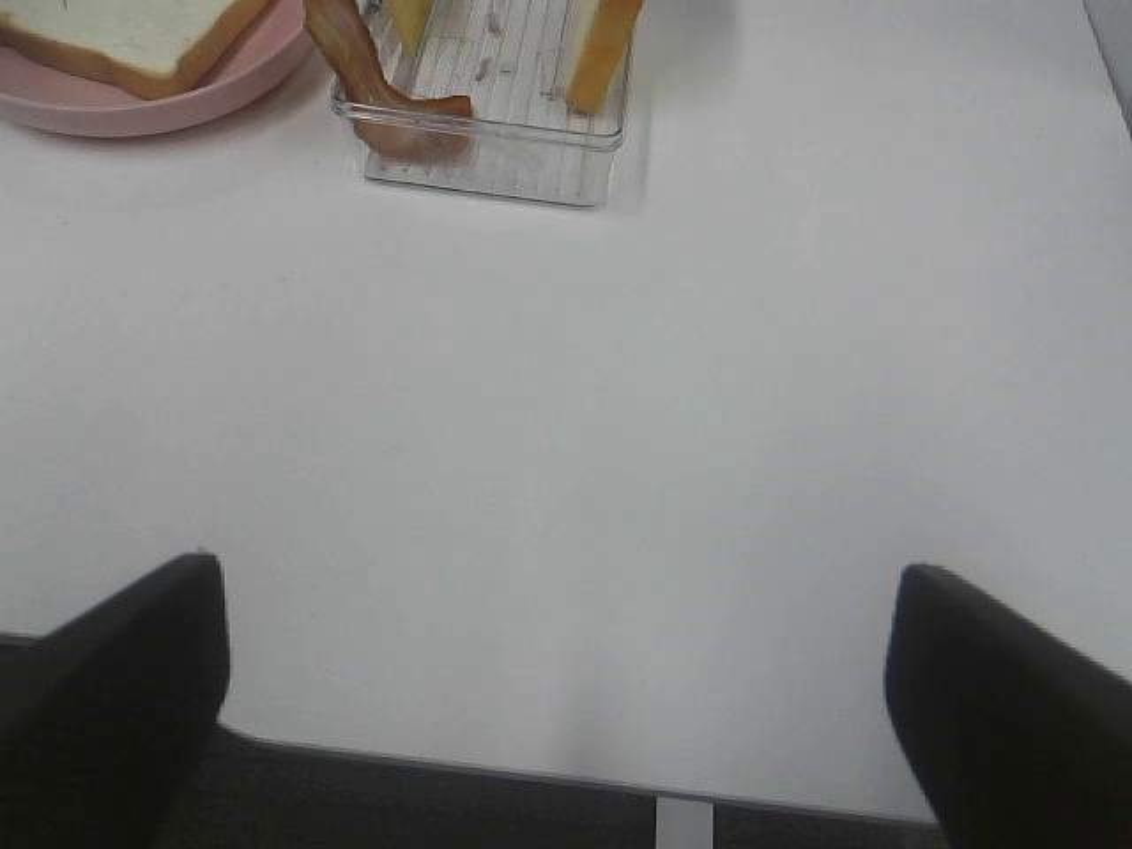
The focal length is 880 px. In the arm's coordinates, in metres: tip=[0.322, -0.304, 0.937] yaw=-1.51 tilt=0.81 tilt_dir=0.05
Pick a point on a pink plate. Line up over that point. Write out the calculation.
Pink plate: at (45, 98)
Going straight down, the gripper lands at: (539, 737)
Error right in the image ~ -0.245 m
Error up in the image ~ 0.292 m
Image right, in the arm's axes = (cos(yaw), sin(yaw)) = (cos(-1.51), sin(-1.51)) = (0.061, -0.998)
Image up, in the arm's axes = (-sin(yaw), cos(yaw)) = (0.998, 0.061)
Move = error right * image right + error up * image up = -0.245 * (0.061, -0.998) + 0.292 * (0.998, 0.061) = (0.276, 0.262) m
New position = tip + move = (0.322, -0.304) + (0.276, 0.262) = (0.598, -0.042) m
Distance to move = sqrt(0.276**2 + 0.262**2) = 0.381 m
Already lined up (within 0.02 m)? 0.381 >= 0.02, so no
